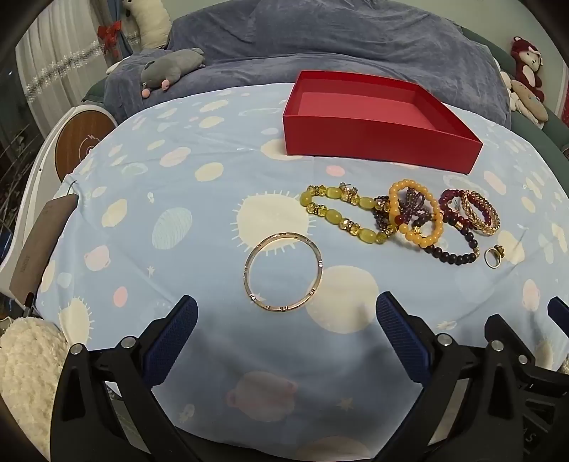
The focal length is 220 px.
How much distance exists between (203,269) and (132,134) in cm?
42.3

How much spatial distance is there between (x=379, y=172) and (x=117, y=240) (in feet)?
0.948

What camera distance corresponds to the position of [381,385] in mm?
98

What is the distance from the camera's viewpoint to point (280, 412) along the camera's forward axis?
94 millimetres

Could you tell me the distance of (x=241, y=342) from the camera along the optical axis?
12.4cm

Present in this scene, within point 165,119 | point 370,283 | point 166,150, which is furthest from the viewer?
point 165,119

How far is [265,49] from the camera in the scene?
950 mm

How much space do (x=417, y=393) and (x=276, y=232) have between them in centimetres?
15.9

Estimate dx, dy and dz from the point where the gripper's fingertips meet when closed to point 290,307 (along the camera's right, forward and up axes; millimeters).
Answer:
(4, 6, -15)

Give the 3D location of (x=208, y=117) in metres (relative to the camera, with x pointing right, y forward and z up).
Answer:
(-0.138, 0.338, 0.204)

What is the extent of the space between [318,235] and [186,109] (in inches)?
16.76

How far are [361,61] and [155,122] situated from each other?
0.924 m

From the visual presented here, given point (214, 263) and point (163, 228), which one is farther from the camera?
point (163, 228)

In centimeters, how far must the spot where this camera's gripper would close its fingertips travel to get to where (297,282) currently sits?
1.9

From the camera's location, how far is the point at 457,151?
18.2cm

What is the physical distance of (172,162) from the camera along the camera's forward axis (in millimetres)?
256

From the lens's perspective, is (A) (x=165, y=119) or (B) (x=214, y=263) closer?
(B) (x=214, y=263)

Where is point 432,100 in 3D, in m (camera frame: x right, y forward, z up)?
(0.254, 0.262, 0.226)

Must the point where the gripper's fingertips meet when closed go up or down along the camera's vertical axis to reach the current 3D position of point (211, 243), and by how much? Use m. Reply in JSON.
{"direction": "up", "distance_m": 0.024}

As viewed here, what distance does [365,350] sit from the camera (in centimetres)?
11.4

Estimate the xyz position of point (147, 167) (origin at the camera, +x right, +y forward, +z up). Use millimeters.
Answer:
(-197, 260, 91)

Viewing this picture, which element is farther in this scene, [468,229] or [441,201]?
[441,201]

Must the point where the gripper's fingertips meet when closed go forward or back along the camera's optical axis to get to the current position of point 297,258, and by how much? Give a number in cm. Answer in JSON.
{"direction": "forward", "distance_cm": 2.8}

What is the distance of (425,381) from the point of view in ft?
0.169

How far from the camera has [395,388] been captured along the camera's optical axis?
0.095 meters

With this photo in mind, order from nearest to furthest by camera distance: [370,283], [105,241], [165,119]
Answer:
[370,283], [105,241], [165,119]

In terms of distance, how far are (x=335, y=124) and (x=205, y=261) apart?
175 millimetres
